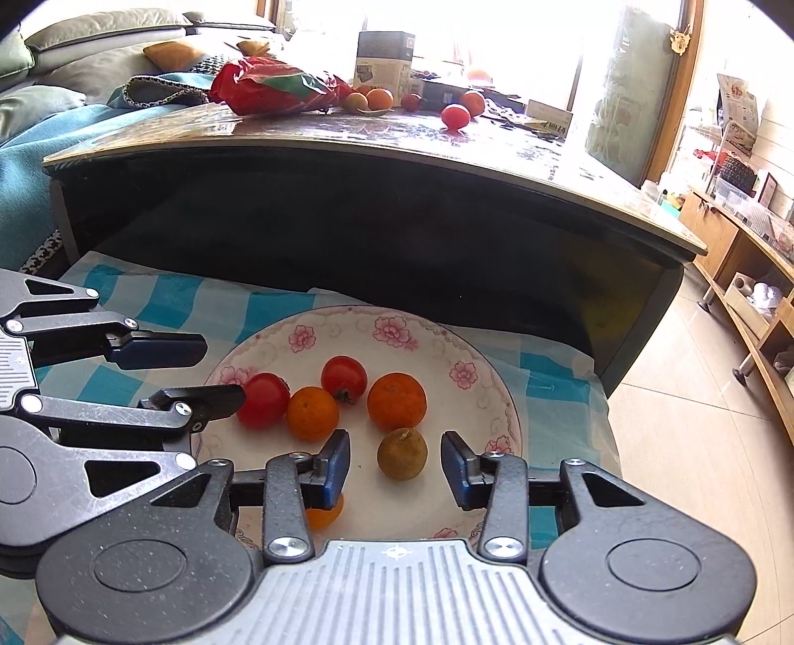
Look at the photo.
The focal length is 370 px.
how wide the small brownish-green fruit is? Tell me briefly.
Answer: About 25 mm.
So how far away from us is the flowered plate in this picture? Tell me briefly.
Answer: 218 mm.
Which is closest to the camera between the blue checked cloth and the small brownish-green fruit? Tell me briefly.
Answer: It's the small brownish-green fruit.
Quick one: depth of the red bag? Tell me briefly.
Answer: It's roughly 233 mm from the lens.
